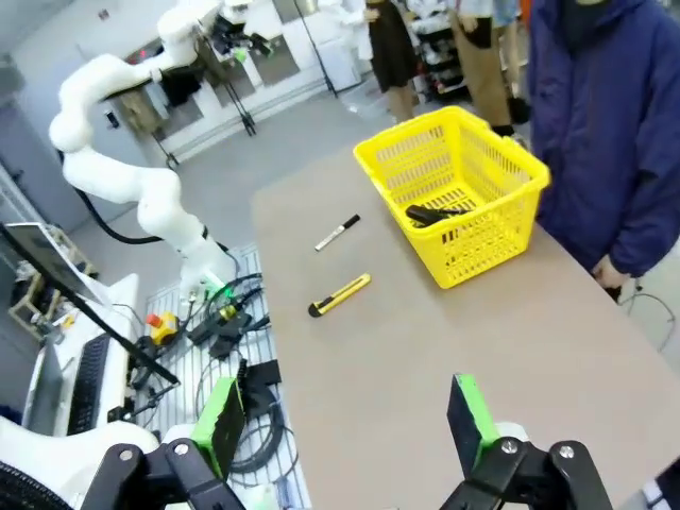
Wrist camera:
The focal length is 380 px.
Input: Would you say the point at column 71, row 34 or the point at column 656, row 249 is farther from the camera?
(A) the point at column 656, row 249 (B) the point at column 71, row 34
Output: (B) the point at column 71, row 34
Input: Tell me the distance from the viewpoint to the point at column 510, row 319.
(A) 2.0 feet (B) 3.1 feet (C) 1.3 feet
Output: (A) 2.0 feet
Input: Report the depth value at the point at column 248, row 136.
(A) 13.2 feet (B) 8.1 feet (C) 21.5 feet (D) 5.0 feet
Output: (A) 13.2 feet
Input: Distance, the point at column 510, row 319 to the point at column 194, row 252?
(A) 4.2 feet (B) 1.9 feet (C) 2.8 feet
Output: (C) 2.8 feet
